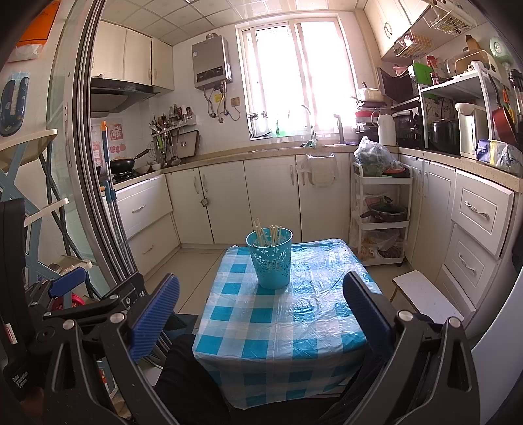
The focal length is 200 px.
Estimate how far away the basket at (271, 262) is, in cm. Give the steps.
Physical size ≈ 10.7 cm
Edges: (252, 261), (290, 257)
Apparent size = sqrt((290 - 252)^2 + (261 - 257)^2) = 38 px
Depth = focal length * physical size / apparent size = 200 * 10.7 / 38 = 56.3 cm
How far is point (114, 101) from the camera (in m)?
1.145
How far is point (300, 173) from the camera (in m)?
1.307
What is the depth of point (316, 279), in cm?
59.3
